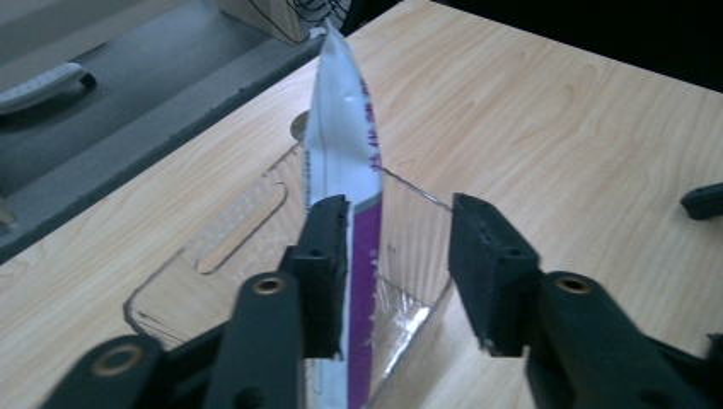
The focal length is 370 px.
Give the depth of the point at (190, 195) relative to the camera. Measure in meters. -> The camera is 0.32 m from the point at (190, 195).
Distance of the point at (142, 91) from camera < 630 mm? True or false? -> false
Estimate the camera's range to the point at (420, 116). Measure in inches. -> The point at (420, 116) sits about 14 in away.
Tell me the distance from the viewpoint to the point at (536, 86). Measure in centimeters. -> Maybe 35 cm.
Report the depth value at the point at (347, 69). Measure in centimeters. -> 13 cm.
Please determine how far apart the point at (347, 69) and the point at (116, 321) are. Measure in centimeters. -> 24 cm
